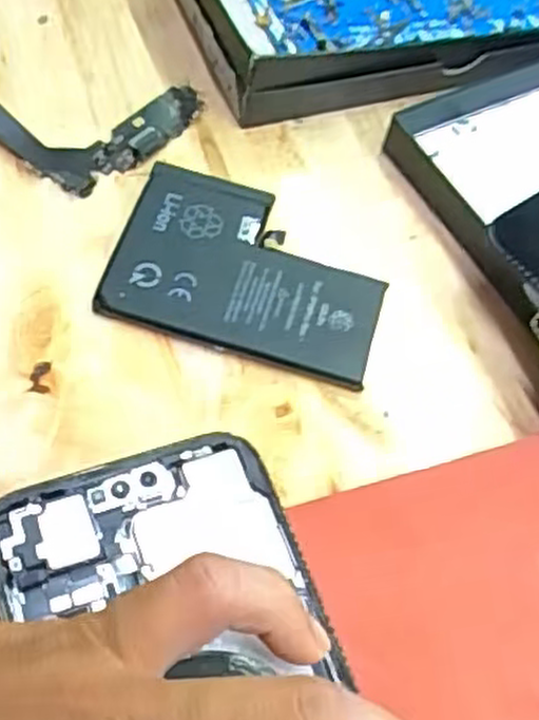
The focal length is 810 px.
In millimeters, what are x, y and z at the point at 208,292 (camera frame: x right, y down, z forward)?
(-20, -21, 264)

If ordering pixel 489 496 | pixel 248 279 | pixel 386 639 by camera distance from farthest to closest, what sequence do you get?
pixel 248 279, pixel 489 496, pixel 386 639

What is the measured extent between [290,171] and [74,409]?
12.1cm

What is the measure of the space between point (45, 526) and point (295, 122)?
0.182 meters

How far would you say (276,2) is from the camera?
1.035 feet

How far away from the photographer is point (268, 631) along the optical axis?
17.0 centimetres

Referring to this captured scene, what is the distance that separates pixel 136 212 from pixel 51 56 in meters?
0.091

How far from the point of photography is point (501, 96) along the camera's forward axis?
0.323 m

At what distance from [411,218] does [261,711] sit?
199 millimetres

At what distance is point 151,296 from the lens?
0.862 feet

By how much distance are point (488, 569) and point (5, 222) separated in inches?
7.56

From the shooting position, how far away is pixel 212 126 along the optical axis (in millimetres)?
310

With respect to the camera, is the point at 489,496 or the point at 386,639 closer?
the point at 386,639

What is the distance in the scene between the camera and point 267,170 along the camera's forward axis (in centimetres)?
30.3

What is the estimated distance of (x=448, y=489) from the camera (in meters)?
0.237

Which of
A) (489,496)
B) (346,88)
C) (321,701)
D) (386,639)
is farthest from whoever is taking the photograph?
(346,88)

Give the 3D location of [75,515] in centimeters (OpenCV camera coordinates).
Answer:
(-5.1, 4.1, 21.0)

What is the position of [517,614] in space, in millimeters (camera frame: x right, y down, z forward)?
(68, 70, 220)

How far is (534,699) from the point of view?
0.684 ft

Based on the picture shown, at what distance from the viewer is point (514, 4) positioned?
0.341 meters

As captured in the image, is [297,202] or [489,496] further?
[297,202]

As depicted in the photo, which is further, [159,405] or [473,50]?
[473,50]

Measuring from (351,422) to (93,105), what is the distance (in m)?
0.160
